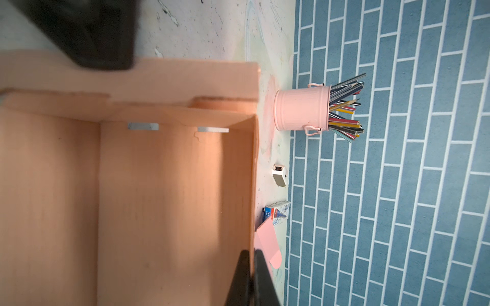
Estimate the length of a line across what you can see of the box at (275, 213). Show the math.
Actual size ≈ 5.2 cm
Edge pixels: (275, 225), (276, 203)
Size in the image = √((276 - 275)² + (225 - 203)²) = 22 px
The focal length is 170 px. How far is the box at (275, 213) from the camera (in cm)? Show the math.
Distance = focal length · actual size / size in the image = 170 · 5.2 / 22 = 40.2 cm
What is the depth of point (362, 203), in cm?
52.3
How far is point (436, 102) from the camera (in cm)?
42.5
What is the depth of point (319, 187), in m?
0.577
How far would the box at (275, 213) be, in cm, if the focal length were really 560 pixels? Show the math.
Distance = focal length · actual size / size in the image = 560 · 5.2 / 22 = 132.4 cm
